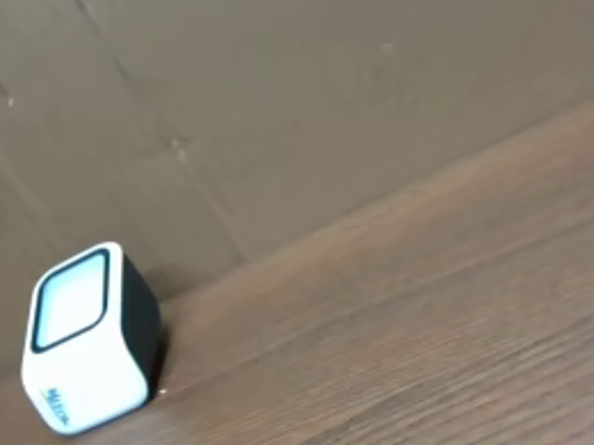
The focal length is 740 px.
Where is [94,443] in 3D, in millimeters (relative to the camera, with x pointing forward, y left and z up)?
(525, 146, -159)

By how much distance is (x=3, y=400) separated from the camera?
0.68 metres

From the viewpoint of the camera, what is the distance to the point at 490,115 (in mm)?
598

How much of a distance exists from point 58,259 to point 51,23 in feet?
0.70

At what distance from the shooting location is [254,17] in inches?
22.59

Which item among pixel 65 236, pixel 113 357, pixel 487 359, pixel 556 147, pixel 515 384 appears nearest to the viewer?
pixel 515 384

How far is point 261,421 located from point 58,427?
0.18 metres

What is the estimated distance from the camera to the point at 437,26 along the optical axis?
0.57 meters

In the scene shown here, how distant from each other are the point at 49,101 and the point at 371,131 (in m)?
0.27

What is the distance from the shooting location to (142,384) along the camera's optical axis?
52.6 centimetres

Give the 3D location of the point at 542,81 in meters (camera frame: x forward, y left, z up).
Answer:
(0.585, -0.191, 0.110)

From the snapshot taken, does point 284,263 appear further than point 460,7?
Yes

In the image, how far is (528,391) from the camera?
0.36m

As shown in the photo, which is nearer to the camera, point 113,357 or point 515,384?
point 515,384

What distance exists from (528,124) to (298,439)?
32.8 centimetres

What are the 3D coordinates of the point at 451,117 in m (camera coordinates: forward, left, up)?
(0.600, -0.123, 0.084)

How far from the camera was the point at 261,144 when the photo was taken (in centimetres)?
61.9

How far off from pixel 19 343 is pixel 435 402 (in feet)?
1.58

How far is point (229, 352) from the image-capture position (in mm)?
540

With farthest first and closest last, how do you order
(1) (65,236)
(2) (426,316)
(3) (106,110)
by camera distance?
(1) (65,236) → (3) (106,110) → (2) (426,316)

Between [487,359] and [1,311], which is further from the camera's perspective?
[1,311]

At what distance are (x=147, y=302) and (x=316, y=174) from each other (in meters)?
0.18

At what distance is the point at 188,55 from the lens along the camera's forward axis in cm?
58.9
